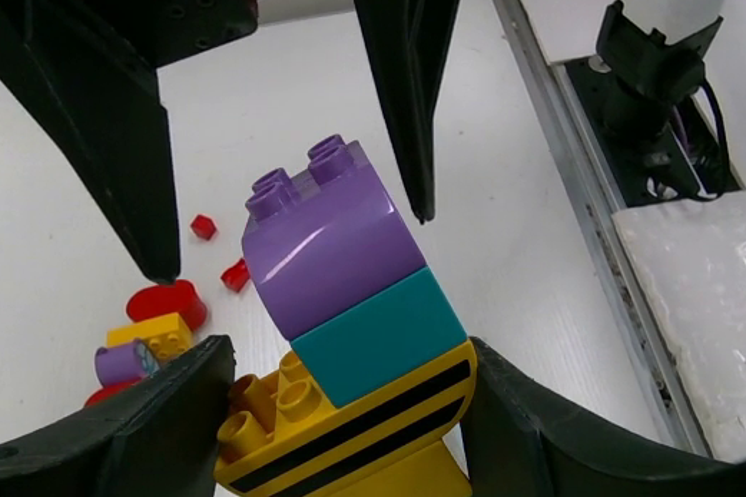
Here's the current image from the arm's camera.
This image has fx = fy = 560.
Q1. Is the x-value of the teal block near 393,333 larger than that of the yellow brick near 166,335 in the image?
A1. yes

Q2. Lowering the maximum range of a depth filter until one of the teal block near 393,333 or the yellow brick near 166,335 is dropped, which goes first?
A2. the yellow brick

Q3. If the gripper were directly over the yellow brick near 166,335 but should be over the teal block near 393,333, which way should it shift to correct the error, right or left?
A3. right

